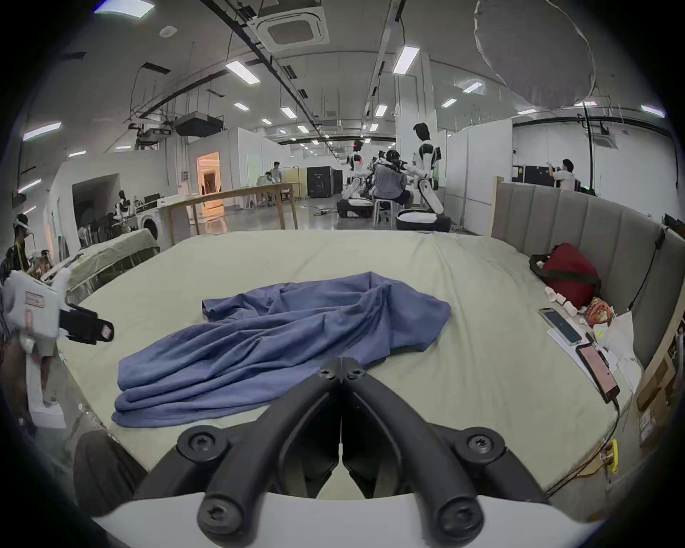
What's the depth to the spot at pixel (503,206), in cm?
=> 83.5 cm
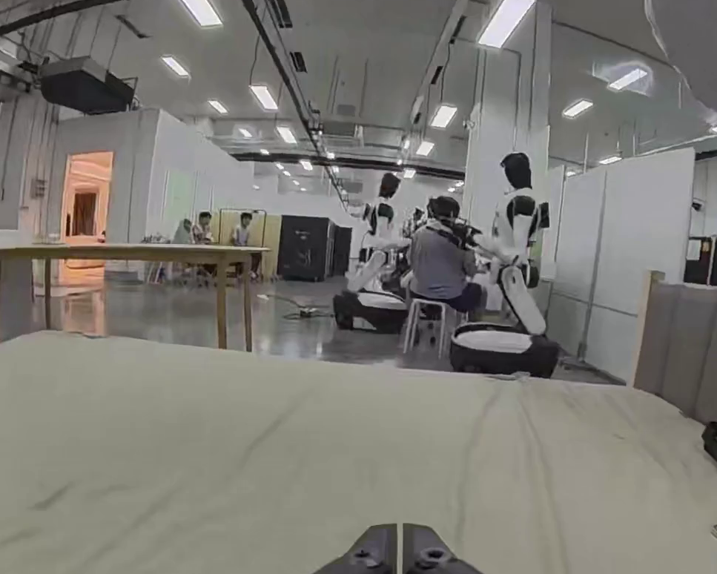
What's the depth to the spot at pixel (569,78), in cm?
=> 622.7 cm
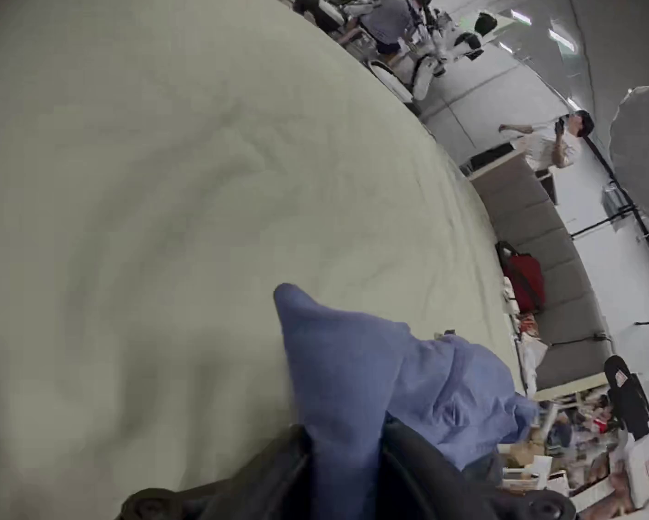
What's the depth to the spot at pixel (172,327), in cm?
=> 11.5 cm
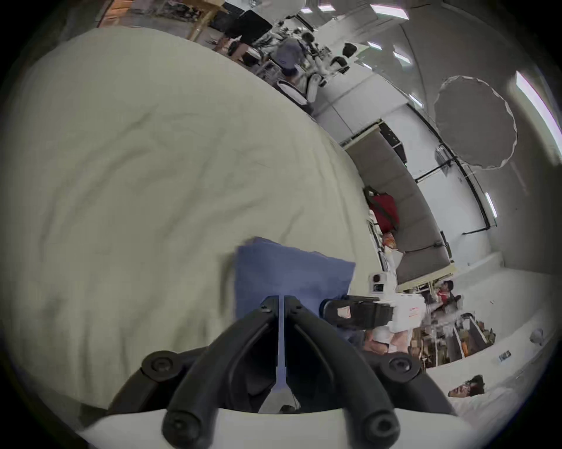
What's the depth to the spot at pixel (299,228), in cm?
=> 29.8 cm
